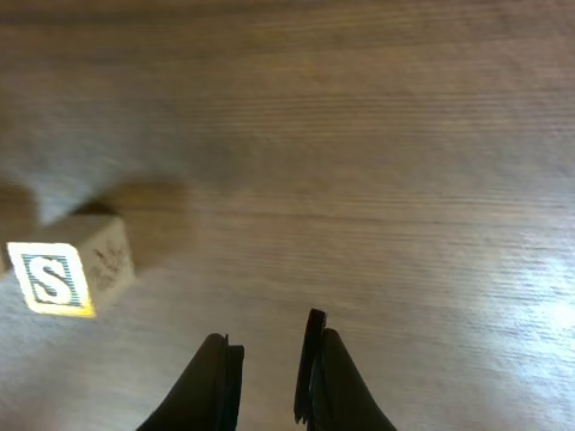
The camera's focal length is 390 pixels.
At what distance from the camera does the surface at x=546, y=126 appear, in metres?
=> about 0.124 metres
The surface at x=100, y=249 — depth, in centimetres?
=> about 14.4 centimetres
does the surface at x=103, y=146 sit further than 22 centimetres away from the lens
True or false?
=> false
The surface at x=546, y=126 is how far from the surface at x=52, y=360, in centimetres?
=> about 24.3 centimetres
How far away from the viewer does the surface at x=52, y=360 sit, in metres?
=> about 0.198 metres
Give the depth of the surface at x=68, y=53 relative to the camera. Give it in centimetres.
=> about 13.8 centimetres
